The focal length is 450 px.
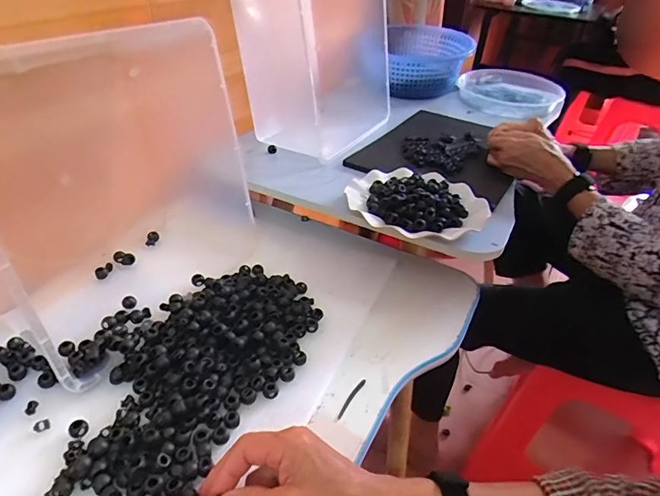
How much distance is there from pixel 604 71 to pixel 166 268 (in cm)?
187.8

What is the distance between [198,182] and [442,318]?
38.6 centimetres

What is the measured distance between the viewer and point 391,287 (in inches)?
23.10

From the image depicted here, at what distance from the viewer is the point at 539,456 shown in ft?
3.84

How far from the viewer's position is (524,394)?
0.84m

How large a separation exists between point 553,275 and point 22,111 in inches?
38.45

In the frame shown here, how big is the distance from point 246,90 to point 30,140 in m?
0.35

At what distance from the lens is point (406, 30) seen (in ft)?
3.97

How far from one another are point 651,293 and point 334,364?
433mm

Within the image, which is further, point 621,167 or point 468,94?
point 468,94

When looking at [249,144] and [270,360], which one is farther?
[249,144]

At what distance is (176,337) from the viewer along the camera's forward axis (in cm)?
48.2

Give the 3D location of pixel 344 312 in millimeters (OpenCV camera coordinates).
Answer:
(18, 78, 551)

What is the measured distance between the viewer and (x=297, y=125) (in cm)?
74.1

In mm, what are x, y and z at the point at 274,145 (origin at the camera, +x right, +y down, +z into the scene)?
(-97, -177, 786)

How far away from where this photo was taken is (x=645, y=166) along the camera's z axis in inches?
31.15

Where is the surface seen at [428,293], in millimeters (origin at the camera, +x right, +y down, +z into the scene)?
(129, 59, 596)

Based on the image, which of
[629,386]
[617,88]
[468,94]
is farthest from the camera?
[617,88]

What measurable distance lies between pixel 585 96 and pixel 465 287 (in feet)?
5.61

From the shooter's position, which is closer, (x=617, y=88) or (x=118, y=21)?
(x=118, y=21)

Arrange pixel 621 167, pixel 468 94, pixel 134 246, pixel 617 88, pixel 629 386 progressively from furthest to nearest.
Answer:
pixel 617 88, pixel 468 94, pixel 621 167, pixel 629 386, pixel 134 246

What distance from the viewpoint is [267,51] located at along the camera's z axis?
27.37 inches

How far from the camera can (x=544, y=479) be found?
363mm
